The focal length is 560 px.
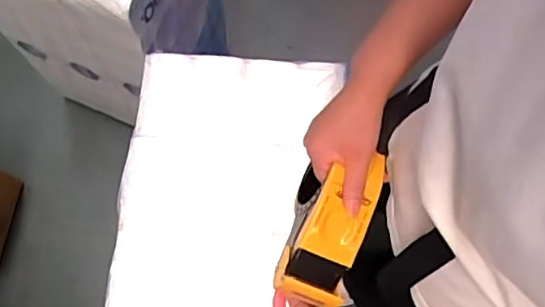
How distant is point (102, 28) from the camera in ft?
3.108

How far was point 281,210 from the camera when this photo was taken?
769 millimetres

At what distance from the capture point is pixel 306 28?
1701 mm

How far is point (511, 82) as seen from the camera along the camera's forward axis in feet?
1.021

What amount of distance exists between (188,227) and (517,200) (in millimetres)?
532

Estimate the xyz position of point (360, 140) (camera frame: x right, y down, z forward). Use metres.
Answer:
(0.084, -0.012, 0.532)

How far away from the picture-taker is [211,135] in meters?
0.805

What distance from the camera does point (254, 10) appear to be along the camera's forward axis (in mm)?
1581

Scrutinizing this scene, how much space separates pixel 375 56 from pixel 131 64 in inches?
26.29

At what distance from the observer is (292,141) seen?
80.2cm

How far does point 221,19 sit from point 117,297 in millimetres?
1002

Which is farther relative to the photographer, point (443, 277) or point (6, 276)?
point (6, 276)

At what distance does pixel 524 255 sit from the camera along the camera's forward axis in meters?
0.301

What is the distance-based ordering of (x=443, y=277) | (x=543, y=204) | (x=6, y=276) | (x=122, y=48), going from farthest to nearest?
(x=6, y=276) → (x=122, y=48) → (x=443, y=277) → (x=543, y=204)

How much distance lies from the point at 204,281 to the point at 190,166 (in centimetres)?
16.2

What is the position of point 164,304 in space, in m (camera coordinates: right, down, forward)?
(-0.144, 0.200, 0.729)

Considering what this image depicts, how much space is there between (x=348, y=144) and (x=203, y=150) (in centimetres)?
31.3

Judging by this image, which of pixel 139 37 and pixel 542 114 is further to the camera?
pixel 139 37

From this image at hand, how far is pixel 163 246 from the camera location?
0.754m

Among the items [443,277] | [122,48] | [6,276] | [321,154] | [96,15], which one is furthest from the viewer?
[6,276]

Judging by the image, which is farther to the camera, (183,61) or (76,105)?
(76,105)

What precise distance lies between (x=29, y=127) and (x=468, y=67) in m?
1.547

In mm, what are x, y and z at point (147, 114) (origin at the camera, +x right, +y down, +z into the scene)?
(-181, -56, 798)
